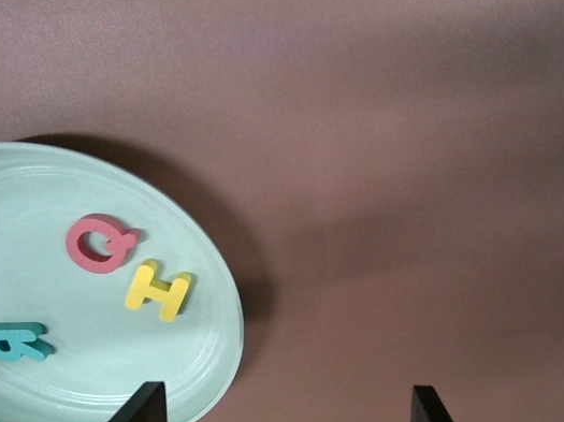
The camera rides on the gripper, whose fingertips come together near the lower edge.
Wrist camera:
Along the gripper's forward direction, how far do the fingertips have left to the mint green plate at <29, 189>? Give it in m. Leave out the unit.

0.061

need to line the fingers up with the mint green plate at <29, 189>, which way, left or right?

left

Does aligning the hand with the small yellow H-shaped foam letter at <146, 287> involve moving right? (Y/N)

N

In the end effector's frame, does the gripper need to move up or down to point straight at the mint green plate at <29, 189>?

up

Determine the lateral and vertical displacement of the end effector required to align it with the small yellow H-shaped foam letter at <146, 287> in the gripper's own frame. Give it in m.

0.086 to the left / 0.034 up

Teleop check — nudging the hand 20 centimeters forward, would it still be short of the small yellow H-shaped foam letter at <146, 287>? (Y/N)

N

